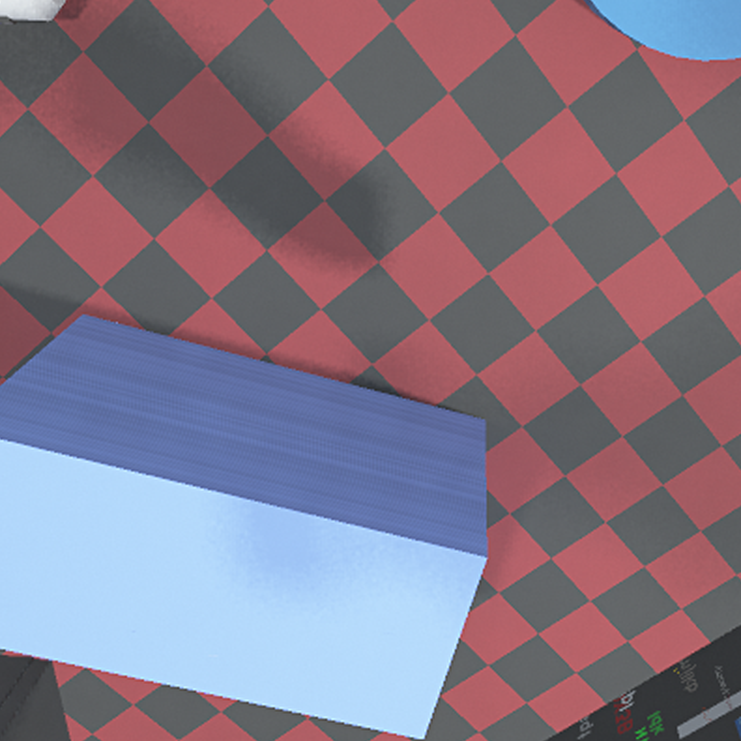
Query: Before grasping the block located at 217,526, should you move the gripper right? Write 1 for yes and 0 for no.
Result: 0
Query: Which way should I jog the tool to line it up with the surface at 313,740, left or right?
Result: left
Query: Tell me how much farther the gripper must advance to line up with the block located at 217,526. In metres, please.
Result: 0.070 metres
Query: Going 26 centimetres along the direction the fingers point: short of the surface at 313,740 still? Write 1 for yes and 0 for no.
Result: 0
